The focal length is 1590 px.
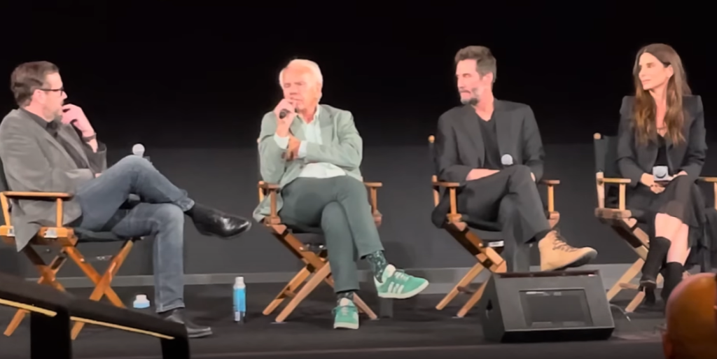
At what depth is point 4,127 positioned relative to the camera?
5.93 meters

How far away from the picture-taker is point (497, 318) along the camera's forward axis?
5191 millimetres

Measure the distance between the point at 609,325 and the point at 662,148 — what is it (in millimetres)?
1819

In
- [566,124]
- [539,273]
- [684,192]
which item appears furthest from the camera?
[566,124]

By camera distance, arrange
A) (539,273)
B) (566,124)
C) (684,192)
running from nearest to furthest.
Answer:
1. (539,273)
2. (684,192)
3. (566,124)

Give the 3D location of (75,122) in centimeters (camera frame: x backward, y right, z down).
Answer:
(-687, -122, -24)

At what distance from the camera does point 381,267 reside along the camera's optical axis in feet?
19.5

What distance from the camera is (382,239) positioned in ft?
29.1

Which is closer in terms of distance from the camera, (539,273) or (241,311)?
(539,273)

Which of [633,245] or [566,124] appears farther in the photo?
[566,124]

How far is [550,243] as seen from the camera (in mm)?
6062

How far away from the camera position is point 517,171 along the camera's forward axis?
6.37 m

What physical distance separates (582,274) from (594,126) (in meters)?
3.61

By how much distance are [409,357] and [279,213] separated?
165 cm

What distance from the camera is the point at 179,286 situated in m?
5.77

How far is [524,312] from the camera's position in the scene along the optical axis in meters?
5.17

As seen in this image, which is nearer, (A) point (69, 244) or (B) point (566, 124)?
(A) point (69, 244)

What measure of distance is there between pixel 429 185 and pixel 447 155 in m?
2.09

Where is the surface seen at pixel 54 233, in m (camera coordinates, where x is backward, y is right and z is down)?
(-5.73, -1.09, 0.19)

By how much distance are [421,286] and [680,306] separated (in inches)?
165

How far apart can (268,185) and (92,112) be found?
2.44 meters

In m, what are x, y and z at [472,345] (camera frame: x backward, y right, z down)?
(-5.18, 0.37, 0.54)

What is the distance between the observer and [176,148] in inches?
343
